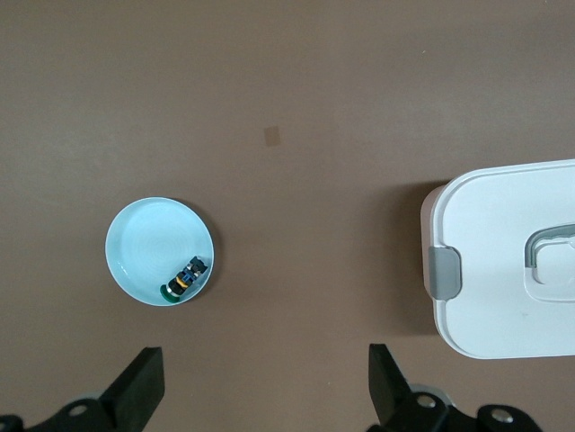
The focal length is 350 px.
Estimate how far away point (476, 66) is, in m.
0.529
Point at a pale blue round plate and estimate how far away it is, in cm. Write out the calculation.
Position in the image: (156, 234)
Opposite edges: (105, 251), (213, 251)
Size in pixels = 213 − 105 = 108 px
Actual size ≈ 18.4 cm
Depth = focal length × actual size ÷ size in pixels = 350 × 18.4 ÷ 108 = 59.6 cm
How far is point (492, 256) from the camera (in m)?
0.412
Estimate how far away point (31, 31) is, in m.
0.562
